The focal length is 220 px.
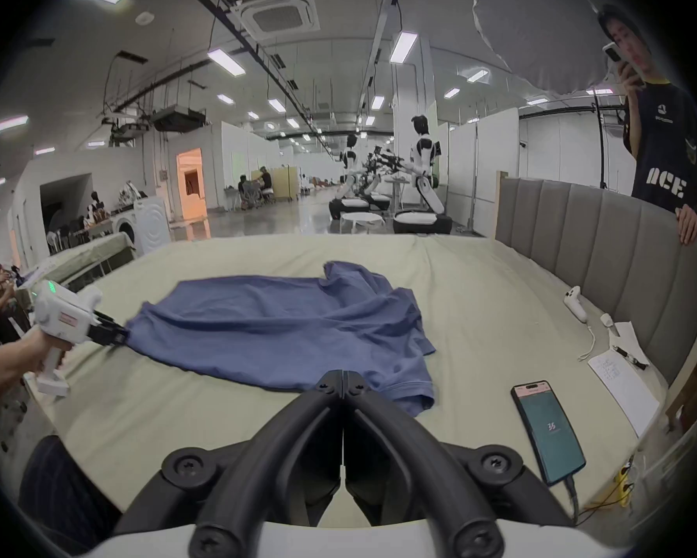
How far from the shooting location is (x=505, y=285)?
1.765 feet

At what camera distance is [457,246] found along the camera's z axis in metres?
0.891

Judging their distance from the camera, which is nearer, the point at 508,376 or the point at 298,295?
the point at 508,376

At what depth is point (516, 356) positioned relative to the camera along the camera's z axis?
29.8 cm

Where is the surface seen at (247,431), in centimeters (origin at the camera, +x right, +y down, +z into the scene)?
(-11.7, 17.9, 20.2)

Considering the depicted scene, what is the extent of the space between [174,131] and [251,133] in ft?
9.741

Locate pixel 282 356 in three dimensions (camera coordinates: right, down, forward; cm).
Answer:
(-10.1, 11.8, 31.7)

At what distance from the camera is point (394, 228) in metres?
2.659

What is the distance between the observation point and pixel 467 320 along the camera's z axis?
408 millimetres

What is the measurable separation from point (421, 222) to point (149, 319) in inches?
98.98

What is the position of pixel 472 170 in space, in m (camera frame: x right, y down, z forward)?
(1.953, -1.681, 2.874)

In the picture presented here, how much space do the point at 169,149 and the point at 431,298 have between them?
359.95 inches

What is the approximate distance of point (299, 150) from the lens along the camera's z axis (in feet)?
23.498

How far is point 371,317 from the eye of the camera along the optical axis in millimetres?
396

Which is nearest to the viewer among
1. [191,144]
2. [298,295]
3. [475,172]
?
[298,295]

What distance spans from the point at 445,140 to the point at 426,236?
12.516 ft

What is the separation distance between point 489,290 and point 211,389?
644 mm

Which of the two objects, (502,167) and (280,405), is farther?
(502,167)

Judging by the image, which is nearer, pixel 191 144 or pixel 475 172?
pixel 475 172

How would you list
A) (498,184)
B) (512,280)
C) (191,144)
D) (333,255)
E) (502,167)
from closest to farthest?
(512,280), (333,255), (498,184), (502,167), (191,144)

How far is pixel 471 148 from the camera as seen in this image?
109.11 inches

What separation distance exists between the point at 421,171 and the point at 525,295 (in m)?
2.116

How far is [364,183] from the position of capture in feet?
16.504
